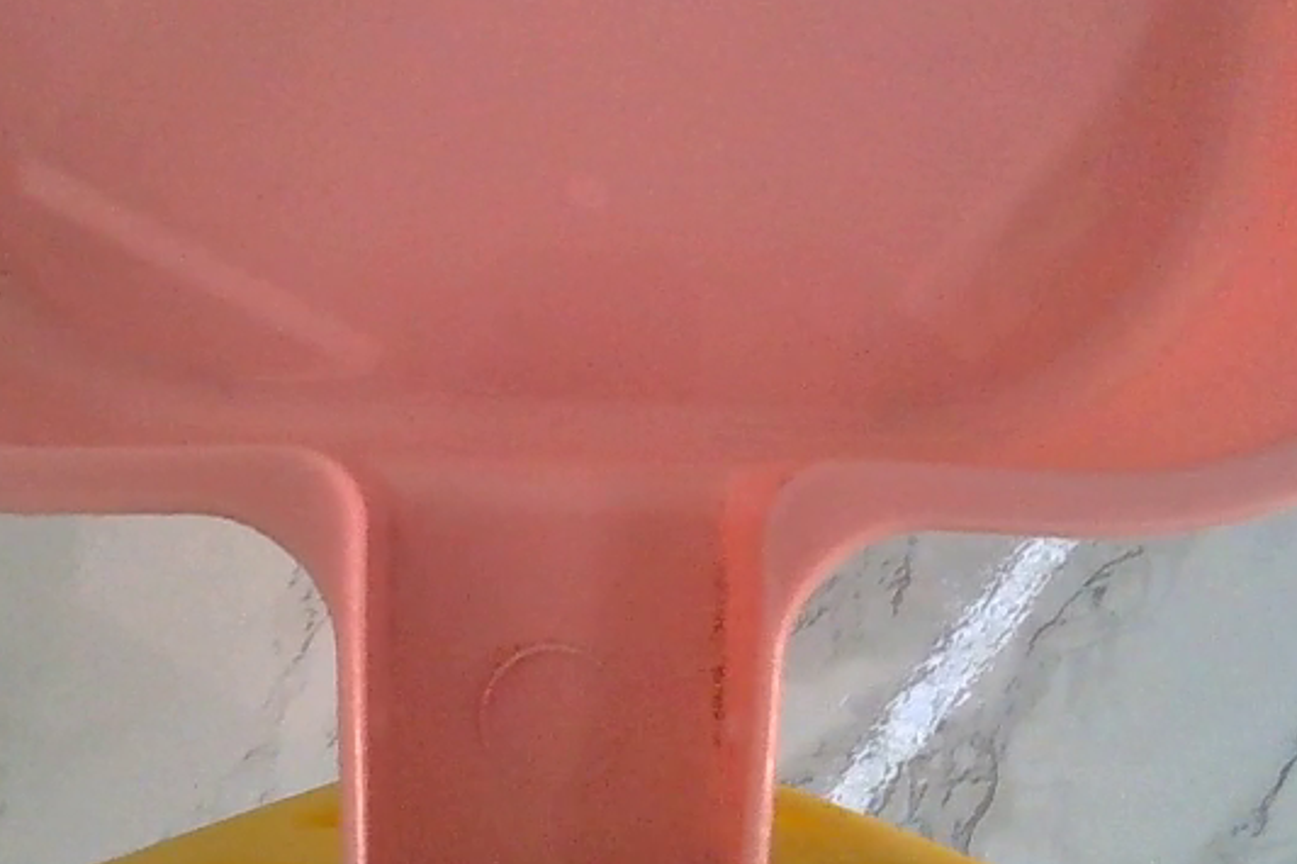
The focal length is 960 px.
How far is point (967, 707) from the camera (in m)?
0.203
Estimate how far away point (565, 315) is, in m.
0.092
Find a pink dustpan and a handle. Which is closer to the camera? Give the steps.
Pink dustpan: pixel (573, 283), depth ≈ 9.2 cm
Handle: pixel (560, 672), depth ≈ 5.9 cm
Depths: 5.9 < 9.2
Answer: handle
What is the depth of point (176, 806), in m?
0.214
